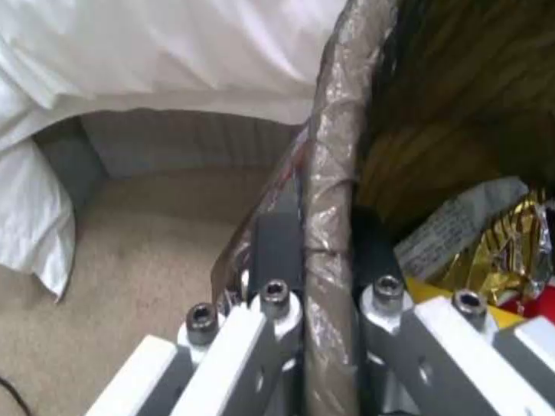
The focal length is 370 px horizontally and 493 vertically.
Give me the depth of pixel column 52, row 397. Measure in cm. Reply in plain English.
The z-distance from the camera to pixel column 52, row 397 is 57.7 cm.

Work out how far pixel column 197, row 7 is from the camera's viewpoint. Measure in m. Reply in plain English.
Pixel column 197, row 7 appears at a camera distance of 0.398 m.

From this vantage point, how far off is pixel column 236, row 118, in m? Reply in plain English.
The camera sees pixel column 236, row 118 at a depth of 0.683 m.

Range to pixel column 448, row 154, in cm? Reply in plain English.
The camera sees pixel column 448, row 154 at a depth of 22.9 cm.

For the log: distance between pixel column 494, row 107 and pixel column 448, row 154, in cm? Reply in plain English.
Taking depth into account, pixel column 494, row 107 and pixel column 448, row 154 are 3.2 cm apart.

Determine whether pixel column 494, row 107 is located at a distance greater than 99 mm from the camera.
Yes.

